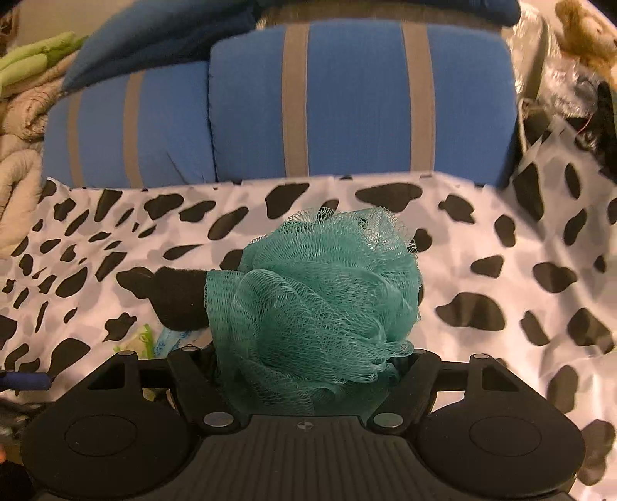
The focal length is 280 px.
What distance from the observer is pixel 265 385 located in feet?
0.313

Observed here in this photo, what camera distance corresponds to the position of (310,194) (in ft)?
1.598

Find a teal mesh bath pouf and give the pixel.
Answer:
(316, 305)

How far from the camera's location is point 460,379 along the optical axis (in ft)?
0.244

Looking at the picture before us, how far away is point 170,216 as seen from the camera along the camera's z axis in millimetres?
505

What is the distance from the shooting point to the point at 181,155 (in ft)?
1.748

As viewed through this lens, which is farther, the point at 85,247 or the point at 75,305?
the point at 85,247

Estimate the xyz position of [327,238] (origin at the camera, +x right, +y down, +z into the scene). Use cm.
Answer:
(0.9, -1.2, 11.3)

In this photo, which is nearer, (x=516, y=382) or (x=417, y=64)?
(x=516, y=382)

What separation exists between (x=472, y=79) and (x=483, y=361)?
489 mm

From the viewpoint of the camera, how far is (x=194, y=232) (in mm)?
472

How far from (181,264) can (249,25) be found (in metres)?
0.485

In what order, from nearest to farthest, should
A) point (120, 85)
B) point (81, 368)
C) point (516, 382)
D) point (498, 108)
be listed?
point (516, 382)
point (81, 368)
point (498, 108)
point (120, 85)

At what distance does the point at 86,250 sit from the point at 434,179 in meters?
0.699

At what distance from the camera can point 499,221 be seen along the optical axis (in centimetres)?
37.3

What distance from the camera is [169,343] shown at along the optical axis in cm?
30.0

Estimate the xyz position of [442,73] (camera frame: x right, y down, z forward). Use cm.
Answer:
(22.8, -32.0, 35.5)

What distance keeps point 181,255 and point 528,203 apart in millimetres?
567
